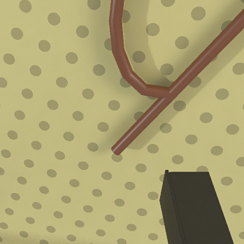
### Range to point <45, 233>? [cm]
Approximately 24.9 cm.

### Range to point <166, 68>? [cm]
Approximately 18.4 cm.

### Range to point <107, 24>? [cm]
Approximately 17.6 cm.

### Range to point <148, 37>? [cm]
Approximately 17.7 cm.

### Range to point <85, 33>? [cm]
Approximately 17.9 cm.

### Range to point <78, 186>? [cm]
Approximately 22.6 cm.

